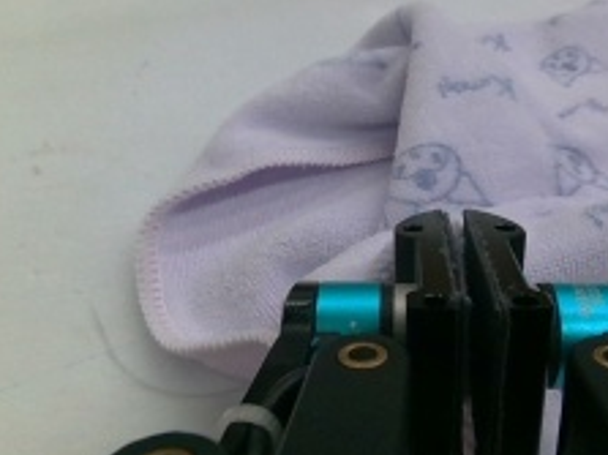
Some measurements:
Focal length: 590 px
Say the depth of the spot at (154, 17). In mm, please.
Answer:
Somewhere near 255 mm.
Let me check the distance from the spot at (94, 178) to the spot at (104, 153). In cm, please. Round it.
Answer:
Around 1 cm.
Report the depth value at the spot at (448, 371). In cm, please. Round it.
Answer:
Maybe 8 cm.
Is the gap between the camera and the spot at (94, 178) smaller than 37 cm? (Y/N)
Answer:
Y
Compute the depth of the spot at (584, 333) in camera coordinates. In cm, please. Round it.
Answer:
About 7 cm.
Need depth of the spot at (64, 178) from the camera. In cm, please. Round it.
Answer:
Somewhere near 19 cm.
